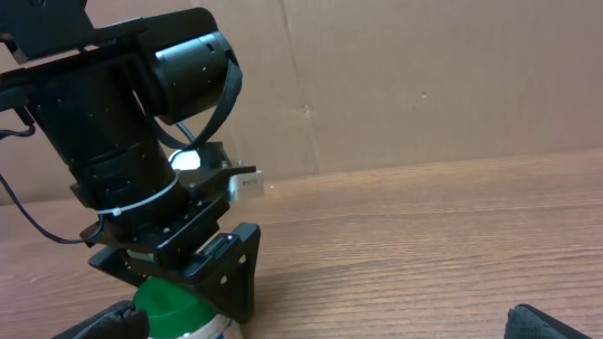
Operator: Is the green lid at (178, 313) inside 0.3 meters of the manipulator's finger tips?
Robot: Yes.
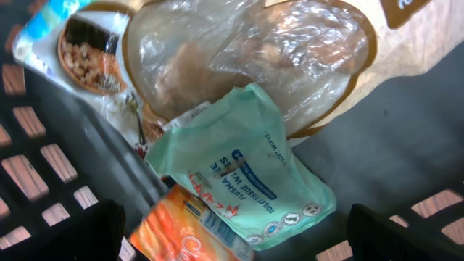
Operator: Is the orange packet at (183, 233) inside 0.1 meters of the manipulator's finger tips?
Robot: Yes.
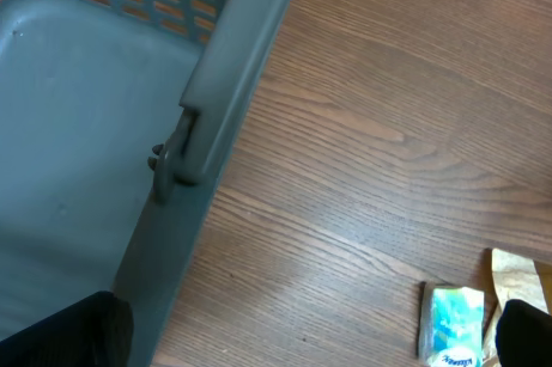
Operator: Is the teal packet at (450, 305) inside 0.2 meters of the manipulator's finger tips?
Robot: No.
